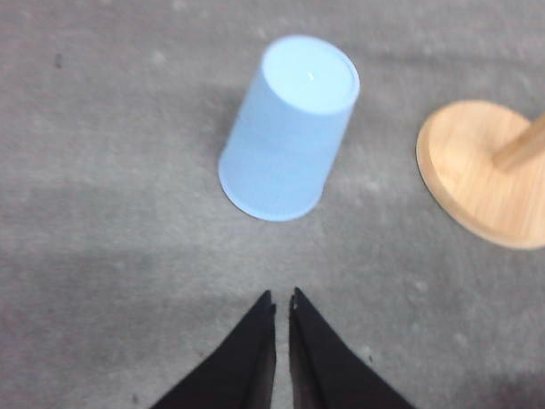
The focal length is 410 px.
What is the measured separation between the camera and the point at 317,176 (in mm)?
278

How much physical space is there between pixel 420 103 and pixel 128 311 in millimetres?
323

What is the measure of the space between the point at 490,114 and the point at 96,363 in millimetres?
396

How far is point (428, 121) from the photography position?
38.8 centimetres

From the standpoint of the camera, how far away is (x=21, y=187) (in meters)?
0.283

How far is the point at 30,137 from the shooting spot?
0.990 feet

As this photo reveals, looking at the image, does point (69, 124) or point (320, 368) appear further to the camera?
point (69, 124)

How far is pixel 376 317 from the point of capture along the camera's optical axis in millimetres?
289

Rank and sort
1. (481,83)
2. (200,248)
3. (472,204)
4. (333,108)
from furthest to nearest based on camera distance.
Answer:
(481,83)
(472,204)
(200,248)
(333,108)

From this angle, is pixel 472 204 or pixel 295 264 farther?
pixel 472 204

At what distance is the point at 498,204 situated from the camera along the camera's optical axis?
1.131 ft

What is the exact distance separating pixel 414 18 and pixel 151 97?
31.7 cm

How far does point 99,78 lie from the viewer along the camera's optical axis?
339mm

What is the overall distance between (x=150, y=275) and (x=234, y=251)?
59mm

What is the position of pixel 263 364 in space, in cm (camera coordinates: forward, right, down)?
(8.5, -0.2, 3.3)

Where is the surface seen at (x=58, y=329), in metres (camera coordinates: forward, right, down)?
(0.246, -0.127, 0.074)

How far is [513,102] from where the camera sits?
43.0 cm

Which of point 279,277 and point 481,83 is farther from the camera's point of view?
point 481,83

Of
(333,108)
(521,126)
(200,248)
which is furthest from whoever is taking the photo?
(521,126)

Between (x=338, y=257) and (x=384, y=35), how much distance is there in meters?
0.271

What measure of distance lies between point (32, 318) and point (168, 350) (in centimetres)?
8.1

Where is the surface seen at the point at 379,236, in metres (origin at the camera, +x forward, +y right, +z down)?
(0.321, 0.085, 0.025)

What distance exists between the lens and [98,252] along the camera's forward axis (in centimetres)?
27.3
